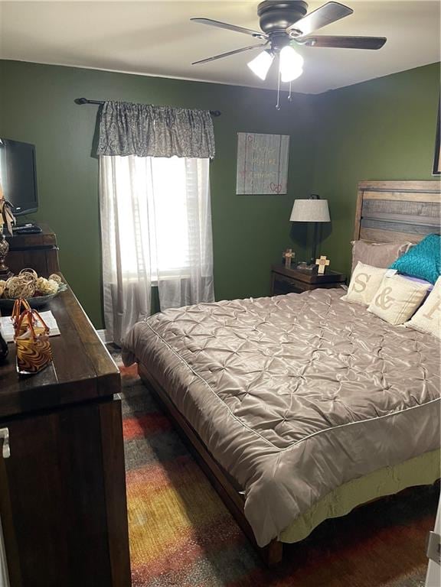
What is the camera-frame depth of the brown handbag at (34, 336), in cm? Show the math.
Edges: (25, 299), (31, 374)
True span across the line of sight ≈ 21.8 cm
Span in pixels = √((31 - 25)² + (374 - 299)²) = 75 px
Focal length ≈ 430 px
Depth = focal length · true span / span in pixels = 430 · 21.8 / 75 = 125.0 cm
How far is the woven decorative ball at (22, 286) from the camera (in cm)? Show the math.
Edges: (5, 286), (36, 286)
True span across the line of sight ≈ 12.7 cm
Span in pixels = 36 - 5 = 31 px
Depth = focal length · true span / span in pixels = 430 · 12.7 / 31 = 176.2 cm
